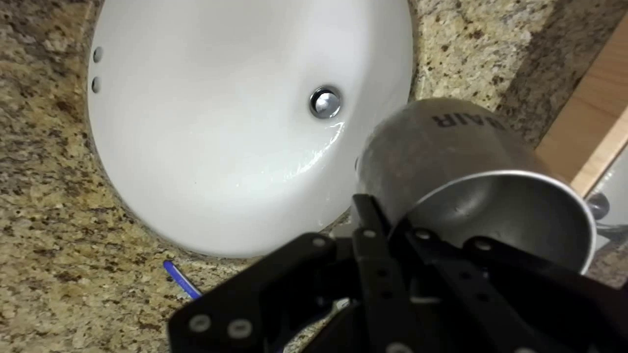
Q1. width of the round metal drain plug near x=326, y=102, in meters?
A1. 0.050 meters

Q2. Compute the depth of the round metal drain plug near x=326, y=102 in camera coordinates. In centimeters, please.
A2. 55.6 centimeters

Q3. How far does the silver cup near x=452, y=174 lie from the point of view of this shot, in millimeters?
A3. 133 millimeters

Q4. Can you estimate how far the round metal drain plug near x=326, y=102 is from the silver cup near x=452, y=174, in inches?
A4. 17.3 inches

